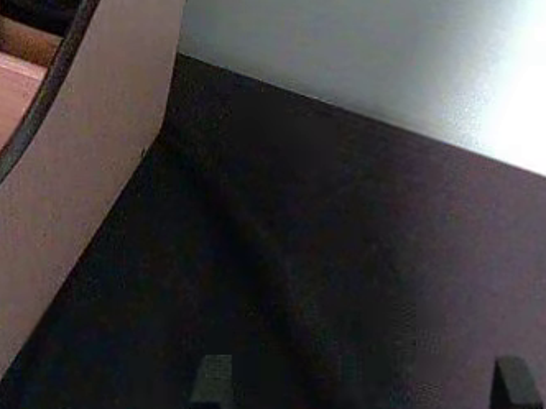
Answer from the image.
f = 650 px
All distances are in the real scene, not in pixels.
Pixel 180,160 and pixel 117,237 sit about 0.060 m from each other.
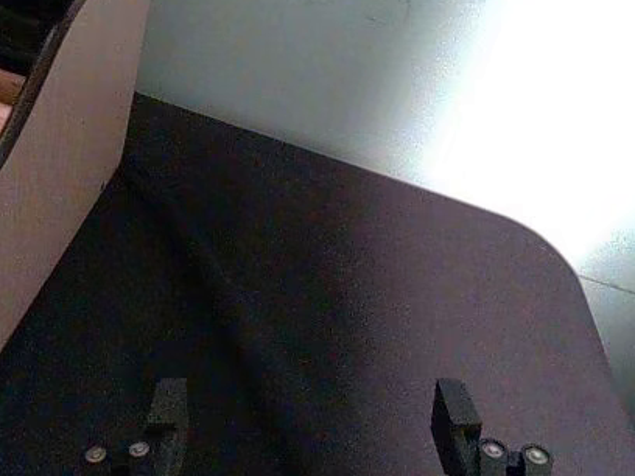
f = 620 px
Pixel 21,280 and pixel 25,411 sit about 0.050 m from each other.
